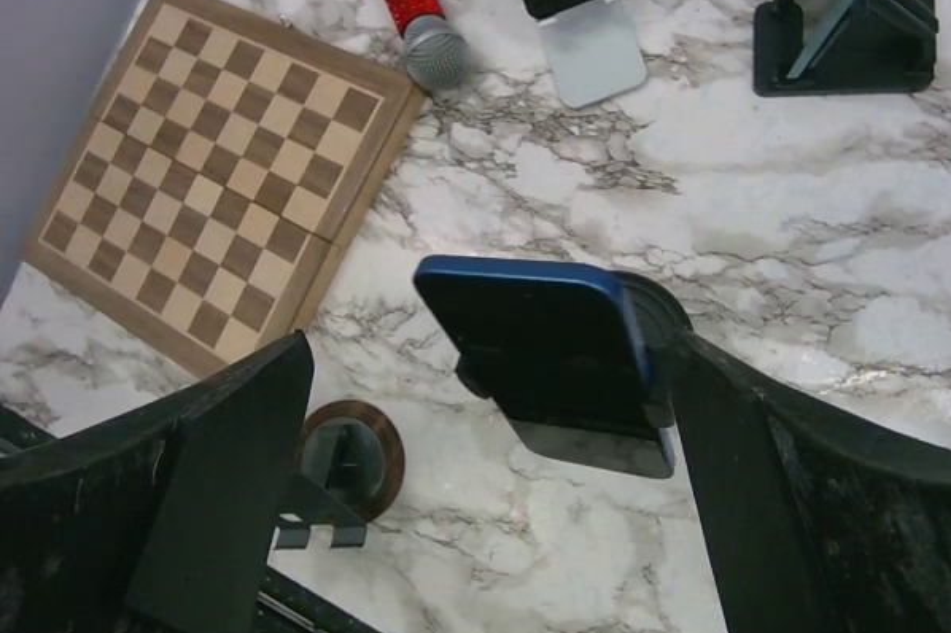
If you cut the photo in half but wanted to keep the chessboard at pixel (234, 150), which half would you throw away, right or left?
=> Right.
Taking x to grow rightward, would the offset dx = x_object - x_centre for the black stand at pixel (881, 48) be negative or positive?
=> Positive.
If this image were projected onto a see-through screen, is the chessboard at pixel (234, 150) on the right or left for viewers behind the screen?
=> Right.
